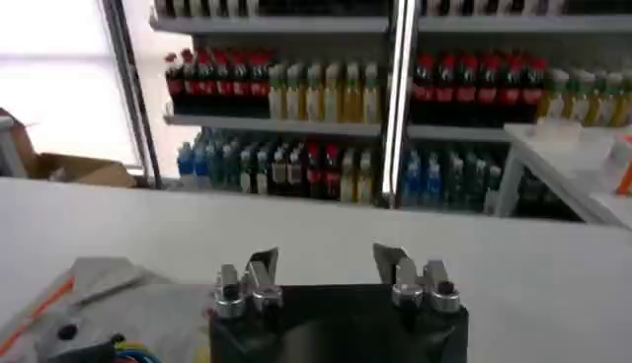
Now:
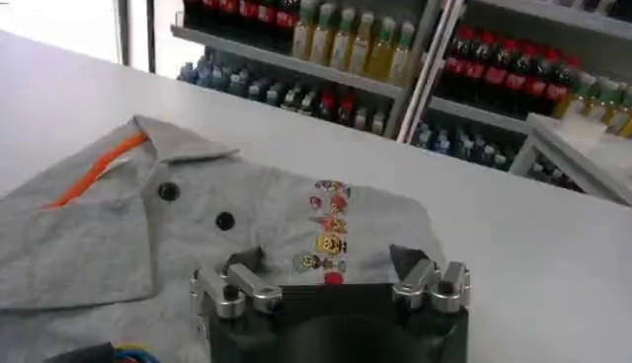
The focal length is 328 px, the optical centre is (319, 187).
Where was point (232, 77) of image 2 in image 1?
[224, 148]
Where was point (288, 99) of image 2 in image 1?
[278, 156]
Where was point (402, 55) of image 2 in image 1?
[371, 96]
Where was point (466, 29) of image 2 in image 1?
[426, 57]
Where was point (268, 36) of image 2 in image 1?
[247, 106]
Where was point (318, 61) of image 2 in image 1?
[296, 118]
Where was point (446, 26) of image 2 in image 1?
[403, 59]
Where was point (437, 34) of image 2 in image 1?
[396, 68]
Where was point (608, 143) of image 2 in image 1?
[588, 141]
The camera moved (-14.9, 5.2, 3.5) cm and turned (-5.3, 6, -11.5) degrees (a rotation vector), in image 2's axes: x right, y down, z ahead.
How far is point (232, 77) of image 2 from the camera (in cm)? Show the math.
Match in image 1: (224, 148)
Lens distortion: small
Without the rotation = (224, 148) rotated by (5.3, -6, 11.5) degrees = (197, 92)
Parallax in x = 197 − 232 = -35 px
Pixels from centre = 197 − 319 = -122 px
Depth = (focal length × move right − pixels from centre × move ahead) ÷ parallax = (328 × (-14.9) − (-122) × 3.5) ÷ (-35) = (-4887.2 − (-427)) ÷ (-35) = -4460.2 ÷ (-35) = 127.4 cm
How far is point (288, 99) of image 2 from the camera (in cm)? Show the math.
Match in image 1: (278, 156)
Lens distortion: small
Without the rotation = (278, 156) rotated by (5.3, -6, 11.5) degrees = (252, 113)
Parallax in x = 252 − 288 = -36 px
Pixels from centre = 252 − 319 = -67 px
Depth = (focal length × move right − pixels from centre × move ahead) ÷ parallax = (328 × (-14.9) − (-67) × 3.5) ÷ (-36) = (-4887.2 − (-234.5)) ÷ (-36) = -4652.7 ÷ (-36) = 129.2 cm
